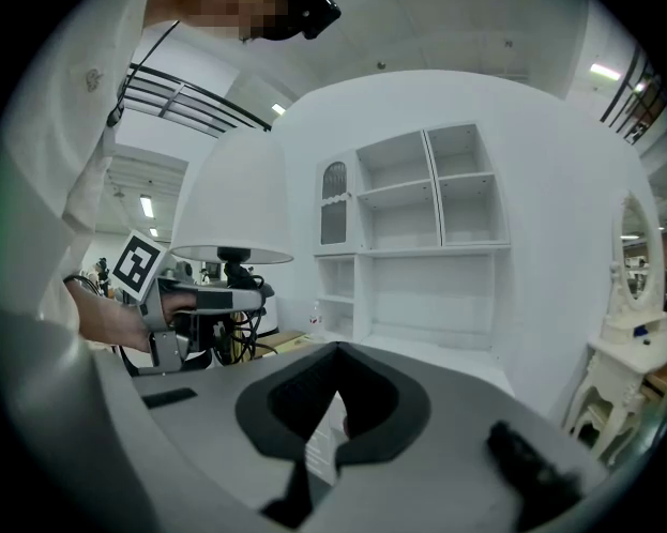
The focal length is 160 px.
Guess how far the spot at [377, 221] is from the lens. Around 1.031 m.
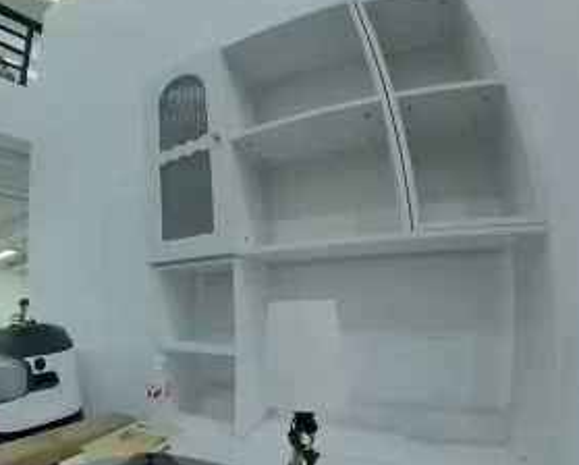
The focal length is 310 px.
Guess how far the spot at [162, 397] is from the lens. Around 0.773 m.
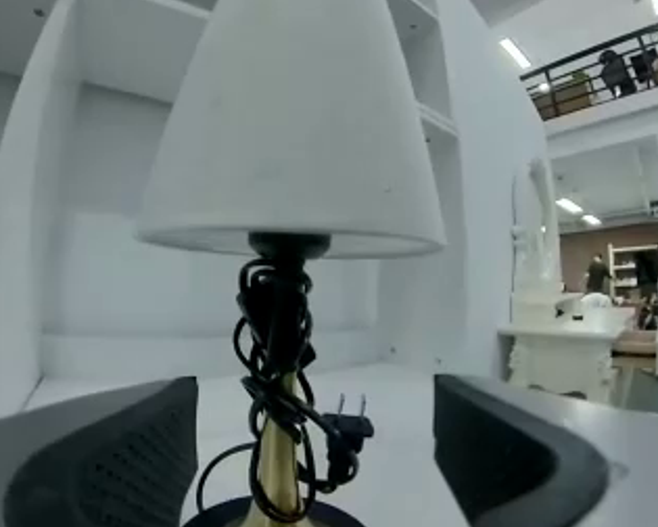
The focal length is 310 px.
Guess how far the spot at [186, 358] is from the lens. Around 0.523 m.
